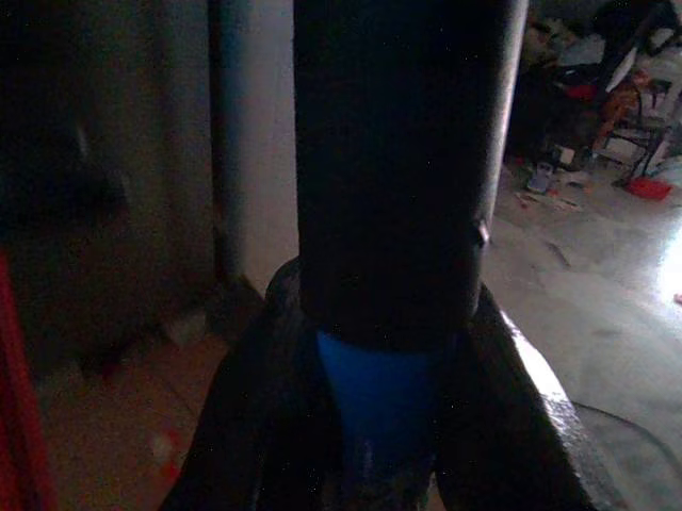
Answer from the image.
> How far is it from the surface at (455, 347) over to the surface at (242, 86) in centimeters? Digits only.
101
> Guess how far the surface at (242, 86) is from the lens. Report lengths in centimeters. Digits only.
97
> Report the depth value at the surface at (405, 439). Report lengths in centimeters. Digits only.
7
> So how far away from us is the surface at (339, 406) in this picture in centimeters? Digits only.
7
